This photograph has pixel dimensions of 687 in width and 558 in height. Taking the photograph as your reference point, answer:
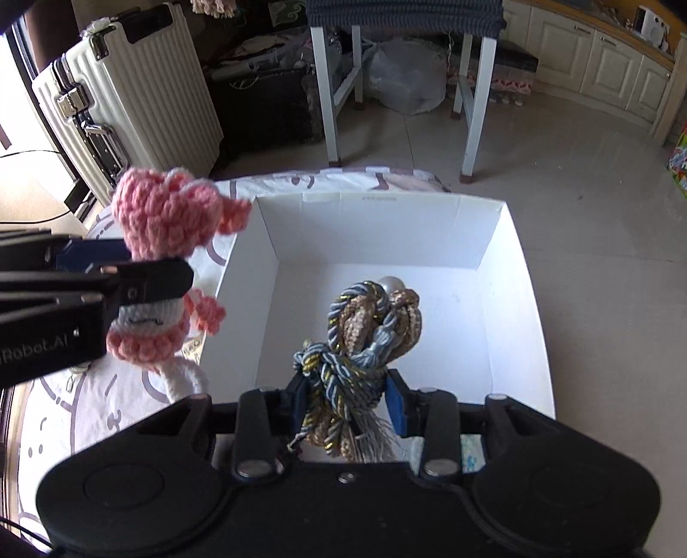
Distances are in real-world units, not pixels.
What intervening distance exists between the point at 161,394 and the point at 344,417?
0.290 metres

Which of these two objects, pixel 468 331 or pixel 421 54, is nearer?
pixel 468 331

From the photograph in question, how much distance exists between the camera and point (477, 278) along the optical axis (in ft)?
1.203

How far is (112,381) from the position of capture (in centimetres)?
30.7

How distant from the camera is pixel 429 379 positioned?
308mm

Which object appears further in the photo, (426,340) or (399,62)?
(399,62)

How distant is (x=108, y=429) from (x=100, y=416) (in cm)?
2.3

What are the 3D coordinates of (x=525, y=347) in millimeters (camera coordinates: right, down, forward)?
(161, 45, 267)

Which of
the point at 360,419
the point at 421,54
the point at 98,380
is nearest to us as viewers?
the point at 360,419

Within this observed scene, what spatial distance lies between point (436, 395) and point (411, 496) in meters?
0.051

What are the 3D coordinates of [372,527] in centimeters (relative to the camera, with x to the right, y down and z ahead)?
(0.3, 3.5, 4.1)

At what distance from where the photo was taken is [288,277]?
1.246ft

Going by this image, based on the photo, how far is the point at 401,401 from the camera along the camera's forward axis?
0.340 feet

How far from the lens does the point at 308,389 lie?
0.391 ft

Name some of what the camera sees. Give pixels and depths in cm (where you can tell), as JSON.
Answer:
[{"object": "white-legged table", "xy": [408, 16]}, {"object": "white ribbed suitcase", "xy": [129, 95]}, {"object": "doll", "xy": [168, 228], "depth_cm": 15.0}]

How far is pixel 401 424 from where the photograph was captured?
0.100 m

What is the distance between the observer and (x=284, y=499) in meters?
0.047

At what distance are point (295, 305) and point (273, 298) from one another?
0.029 meters
